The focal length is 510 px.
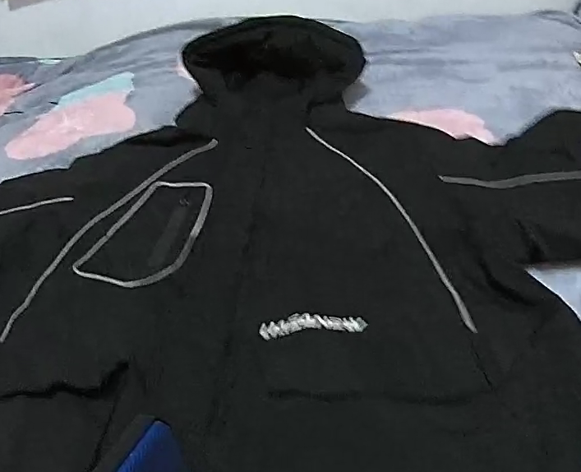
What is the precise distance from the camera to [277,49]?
81.3 cm

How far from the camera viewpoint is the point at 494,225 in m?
0.42

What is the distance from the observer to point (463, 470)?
261 millimetres

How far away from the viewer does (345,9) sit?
1072 millimetres

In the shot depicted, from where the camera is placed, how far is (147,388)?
0.34 meters

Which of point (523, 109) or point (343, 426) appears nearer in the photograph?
point (343, 426)

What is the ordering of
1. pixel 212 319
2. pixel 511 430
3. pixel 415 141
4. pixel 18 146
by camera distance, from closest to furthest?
pixel 511 430 < pixel 212 319 < pixel 415 141 < pixel 18 146

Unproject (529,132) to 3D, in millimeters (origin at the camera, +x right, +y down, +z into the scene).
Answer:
(260, -120, 516)

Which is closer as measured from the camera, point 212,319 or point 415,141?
point 212,319

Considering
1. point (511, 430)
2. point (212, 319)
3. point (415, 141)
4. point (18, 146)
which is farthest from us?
point (18, 146)

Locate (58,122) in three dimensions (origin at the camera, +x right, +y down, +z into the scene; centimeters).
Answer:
(-42.4, -20.7, 84.4)

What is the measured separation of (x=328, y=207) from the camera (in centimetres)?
50.2

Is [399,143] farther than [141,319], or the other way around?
[399,143]

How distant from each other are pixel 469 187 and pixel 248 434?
31.9 centimetres

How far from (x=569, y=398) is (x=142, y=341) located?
1.030 ft

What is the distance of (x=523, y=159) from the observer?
488 mm

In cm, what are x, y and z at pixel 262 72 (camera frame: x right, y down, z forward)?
(-5.4, -27.3, 83.1)

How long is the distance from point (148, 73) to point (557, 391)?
93.4cm

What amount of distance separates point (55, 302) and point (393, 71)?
2.162 feet

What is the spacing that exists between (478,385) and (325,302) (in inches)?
5.43

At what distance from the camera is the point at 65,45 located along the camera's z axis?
3.795 feet

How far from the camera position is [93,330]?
40.1 centimetres

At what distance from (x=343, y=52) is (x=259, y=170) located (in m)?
0.30
